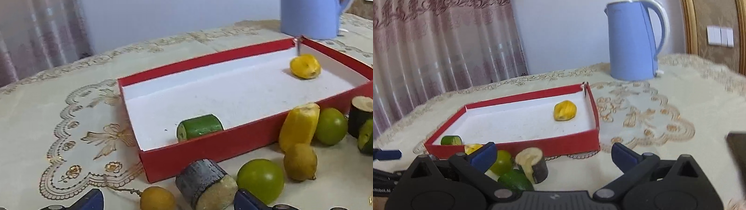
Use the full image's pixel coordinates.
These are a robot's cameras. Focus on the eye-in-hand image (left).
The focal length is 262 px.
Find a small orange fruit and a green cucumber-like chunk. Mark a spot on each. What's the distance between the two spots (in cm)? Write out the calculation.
Small orange fruit: pixel (158, 204), depth ≈ 17.5 cm
Green cucumber-like chunk: pixel (200, 127), depth ≈ 22.2 cm
Gap across the image ≈ 6.3 cm
Depth gap = 22.2 - 17.5 = 4.7 cm
Distance = √(gap across the image² + depth gap²) = √(6.3² + 4.7²) = 7.9 cm
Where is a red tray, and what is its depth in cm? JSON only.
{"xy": [245, 139], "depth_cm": 21.8}
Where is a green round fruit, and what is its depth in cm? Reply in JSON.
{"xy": [260, 180], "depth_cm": 17.1}
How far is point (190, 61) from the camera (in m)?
0.374
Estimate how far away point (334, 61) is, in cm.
33.3
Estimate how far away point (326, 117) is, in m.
0.212
